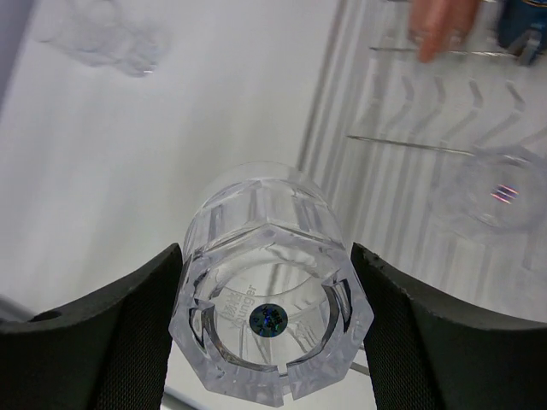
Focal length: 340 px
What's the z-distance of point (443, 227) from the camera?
34.9 centimetres
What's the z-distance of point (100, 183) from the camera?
53.6 centimetres
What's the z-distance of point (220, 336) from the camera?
11.9 centimetres
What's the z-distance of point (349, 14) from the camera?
42.6 centimetres
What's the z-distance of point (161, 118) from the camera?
51.2 centimetres
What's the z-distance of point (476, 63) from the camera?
36.1 centimetres
